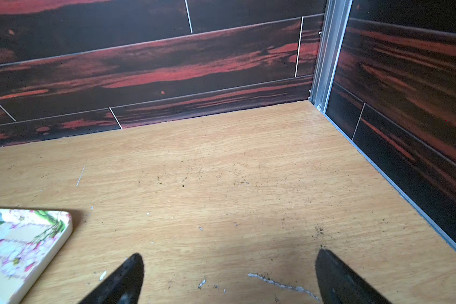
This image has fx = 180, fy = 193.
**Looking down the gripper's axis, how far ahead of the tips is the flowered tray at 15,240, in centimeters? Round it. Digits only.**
10

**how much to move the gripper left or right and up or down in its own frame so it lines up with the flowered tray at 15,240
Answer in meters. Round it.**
left by 0.28, down by 0.10

